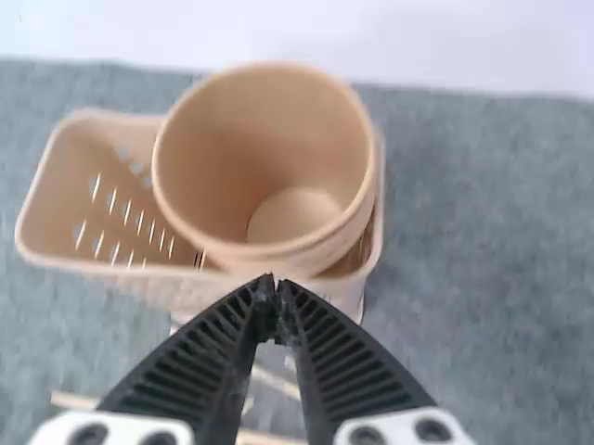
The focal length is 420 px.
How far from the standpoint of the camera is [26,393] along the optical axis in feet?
0.982

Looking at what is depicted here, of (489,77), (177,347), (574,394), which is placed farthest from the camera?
(489,77)

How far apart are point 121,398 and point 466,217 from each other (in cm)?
29.0

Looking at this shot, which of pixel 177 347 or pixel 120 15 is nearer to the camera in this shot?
pixel 177 347

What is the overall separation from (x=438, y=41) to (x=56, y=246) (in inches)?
11.86

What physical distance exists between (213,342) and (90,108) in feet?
1.276

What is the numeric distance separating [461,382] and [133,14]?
39.0 centimetres

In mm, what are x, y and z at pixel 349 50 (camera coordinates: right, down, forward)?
(37, -146, 355)

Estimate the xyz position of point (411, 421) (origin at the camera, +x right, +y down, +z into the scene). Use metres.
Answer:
(0.019, 0.035, 0.075)

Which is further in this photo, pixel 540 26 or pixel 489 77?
pixel 489 77

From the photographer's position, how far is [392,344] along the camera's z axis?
0.290 meters

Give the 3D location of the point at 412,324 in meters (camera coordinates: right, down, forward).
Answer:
(0.075, 0.072, 0.294)

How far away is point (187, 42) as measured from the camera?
38.0 cm

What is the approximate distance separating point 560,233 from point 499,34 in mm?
155

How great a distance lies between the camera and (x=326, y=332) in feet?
0.338

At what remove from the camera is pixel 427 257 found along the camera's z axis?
31.2 centimetres

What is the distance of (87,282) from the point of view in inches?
13.01

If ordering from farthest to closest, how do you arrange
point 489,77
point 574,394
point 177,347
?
point 489,77, point 574,394, point 177,347

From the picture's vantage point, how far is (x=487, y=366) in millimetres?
279

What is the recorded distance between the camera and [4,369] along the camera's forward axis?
1.009 feet

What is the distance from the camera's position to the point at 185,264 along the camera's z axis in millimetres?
316

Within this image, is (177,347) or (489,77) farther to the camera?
(489,77)

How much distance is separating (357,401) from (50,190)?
18.8cm
